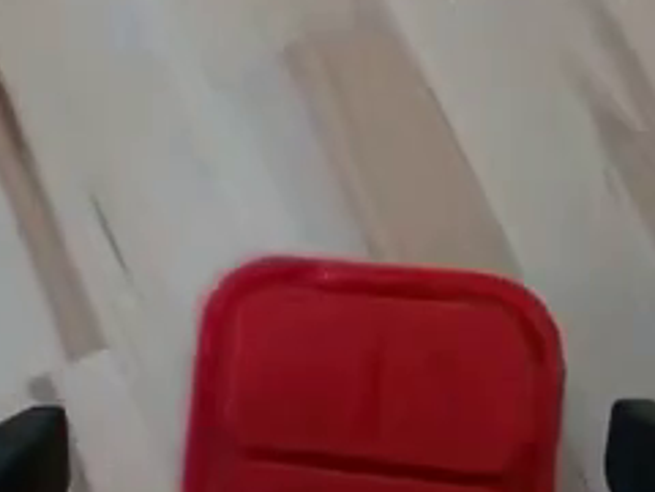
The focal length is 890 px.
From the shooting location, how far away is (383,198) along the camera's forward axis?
0.661 feet

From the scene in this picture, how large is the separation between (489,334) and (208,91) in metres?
0.113

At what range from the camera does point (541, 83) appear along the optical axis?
0.205 m

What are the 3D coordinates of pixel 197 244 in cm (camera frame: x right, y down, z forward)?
(-3.0, 0.0, 20.0)

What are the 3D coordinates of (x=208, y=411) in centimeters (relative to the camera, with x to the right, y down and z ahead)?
(-1.6, 2.2, 11.4)

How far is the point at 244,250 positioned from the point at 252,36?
0.050 m

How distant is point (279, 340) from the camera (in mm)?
115

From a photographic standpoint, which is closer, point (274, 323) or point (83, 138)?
point (274, 323)

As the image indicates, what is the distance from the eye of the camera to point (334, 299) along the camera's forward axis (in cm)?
11.6

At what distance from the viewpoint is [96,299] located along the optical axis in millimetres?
198

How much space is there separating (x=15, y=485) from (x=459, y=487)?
0.055 meters

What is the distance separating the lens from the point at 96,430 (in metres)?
0.193

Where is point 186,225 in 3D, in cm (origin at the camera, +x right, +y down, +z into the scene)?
(-3.3, -0.5, 20.1)

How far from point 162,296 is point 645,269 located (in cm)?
10.6

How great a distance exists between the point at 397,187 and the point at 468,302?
88 millimetres

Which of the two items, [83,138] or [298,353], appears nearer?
[298,353]

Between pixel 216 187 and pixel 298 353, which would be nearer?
pixel 298 353

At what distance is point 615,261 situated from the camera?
19.8 centimetres

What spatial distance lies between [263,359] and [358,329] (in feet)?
0.043

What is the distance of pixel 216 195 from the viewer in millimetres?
202

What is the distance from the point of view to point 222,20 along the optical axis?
20.9 cm
